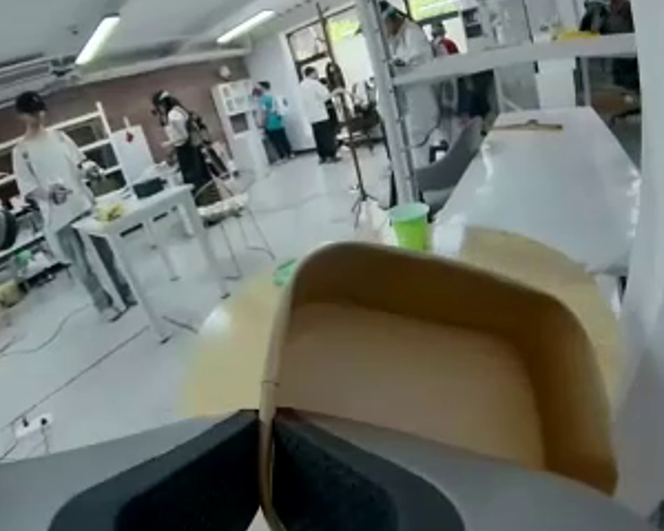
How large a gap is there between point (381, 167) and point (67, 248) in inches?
137.65

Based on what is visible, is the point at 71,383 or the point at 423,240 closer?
the point at 423,240

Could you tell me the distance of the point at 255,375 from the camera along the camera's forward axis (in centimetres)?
42.4

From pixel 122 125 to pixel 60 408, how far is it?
4.350 m

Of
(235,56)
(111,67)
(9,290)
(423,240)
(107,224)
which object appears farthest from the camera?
(235,56)

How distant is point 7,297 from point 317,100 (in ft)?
16.334

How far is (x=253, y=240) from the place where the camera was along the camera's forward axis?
304.3 centimetres

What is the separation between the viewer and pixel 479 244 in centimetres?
59.5

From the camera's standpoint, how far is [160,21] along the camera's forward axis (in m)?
3.540

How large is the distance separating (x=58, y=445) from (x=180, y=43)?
5332 millimetres

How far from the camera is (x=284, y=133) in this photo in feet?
16.208

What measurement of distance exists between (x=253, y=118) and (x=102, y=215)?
3.855 m

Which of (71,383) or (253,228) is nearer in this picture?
(71,383)

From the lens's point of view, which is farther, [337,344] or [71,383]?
[71,383]

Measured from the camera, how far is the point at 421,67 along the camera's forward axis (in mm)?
594

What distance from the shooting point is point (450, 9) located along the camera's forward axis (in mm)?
4142

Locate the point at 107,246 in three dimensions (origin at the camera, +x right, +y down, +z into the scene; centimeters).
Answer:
(-166.2, -12.5, 215.0)

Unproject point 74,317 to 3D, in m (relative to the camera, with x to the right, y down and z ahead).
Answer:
(-2.189, 0.484, 2.363)

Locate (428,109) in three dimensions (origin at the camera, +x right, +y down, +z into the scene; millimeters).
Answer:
(641, -989, 2028)

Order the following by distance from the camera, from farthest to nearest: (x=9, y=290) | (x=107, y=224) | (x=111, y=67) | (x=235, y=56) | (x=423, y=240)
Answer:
(x=235, y=56) → (x=111, y=67) → (x=9, y=290) → (x=107, y=224) → (x=423, y=240)

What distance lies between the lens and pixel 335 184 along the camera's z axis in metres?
4.014

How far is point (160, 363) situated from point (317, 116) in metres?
4.216

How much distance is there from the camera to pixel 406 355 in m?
0.154
